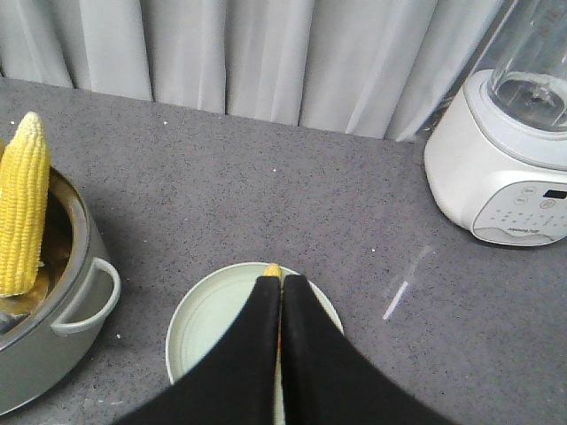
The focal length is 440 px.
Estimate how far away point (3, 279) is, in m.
0.41
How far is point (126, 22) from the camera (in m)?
0.64
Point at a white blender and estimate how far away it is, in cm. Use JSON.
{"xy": [497, 146], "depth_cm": 55.2}
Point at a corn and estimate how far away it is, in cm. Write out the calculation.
Position in the image: (24, 166)
Opposite edges: (24, 116), (24, 292)
Size in the image = 292 - 116 = 176 px
Actual size ≈ 16.9 cm
Distance = focal length · actual size / size in the image = 440 · 16.9 / 176 = 42.2 cm
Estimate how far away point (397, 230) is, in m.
0.66
